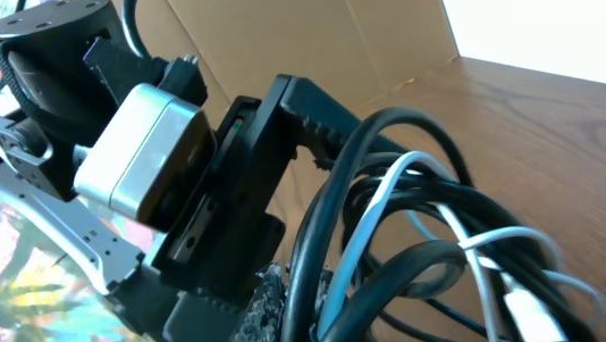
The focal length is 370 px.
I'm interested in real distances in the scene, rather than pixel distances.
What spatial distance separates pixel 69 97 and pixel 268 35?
0.805 m

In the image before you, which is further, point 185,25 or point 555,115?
point 185,25

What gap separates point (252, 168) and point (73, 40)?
0.104 meters

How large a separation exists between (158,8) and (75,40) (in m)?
0.803

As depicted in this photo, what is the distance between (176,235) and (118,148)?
5.5 cm

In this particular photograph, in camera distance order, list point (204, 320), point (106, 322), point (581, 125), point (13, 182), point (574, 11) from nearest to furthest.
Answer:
point (204, 320) → point (13, 182) → point (581, 125) → point (574, 11) → point (106, 322)

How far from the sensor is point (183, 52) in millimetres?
913

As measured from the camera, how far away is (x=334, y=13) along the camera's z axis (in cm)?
92.0

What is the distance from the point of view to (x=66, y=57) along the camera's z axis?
170 millimetres

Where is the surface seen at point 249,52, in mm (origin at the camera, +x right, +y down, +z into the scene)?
(-138, -301, 934)

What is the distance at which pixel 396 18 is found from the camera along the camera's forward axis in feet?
3.094

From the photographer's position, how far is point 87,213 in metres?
0.447

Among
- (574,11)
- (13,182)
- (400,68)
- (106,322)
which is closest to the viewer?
(13,182)

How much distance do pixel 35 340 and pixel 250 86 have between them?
1.086 m

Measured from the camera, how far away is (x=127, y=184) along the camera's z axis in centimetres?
11.1

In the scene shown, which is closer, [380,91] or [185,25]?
[185,25]

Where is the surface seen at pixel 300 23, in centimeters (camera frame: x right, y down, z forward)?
(-0.8, -37.0, 92.0)

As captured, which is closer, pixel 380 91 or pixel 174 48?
pixel 174 48

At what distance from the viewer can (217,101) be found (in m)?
0.976

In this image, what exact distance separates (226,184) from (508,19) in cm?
79.4

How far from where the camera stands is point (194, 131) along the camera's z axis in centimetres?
12.9

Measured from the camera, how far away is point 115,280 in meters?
0.437

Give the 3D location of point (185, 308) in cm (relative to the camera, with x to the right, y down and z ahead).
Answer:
(-5.1, 5.9, 15.7)
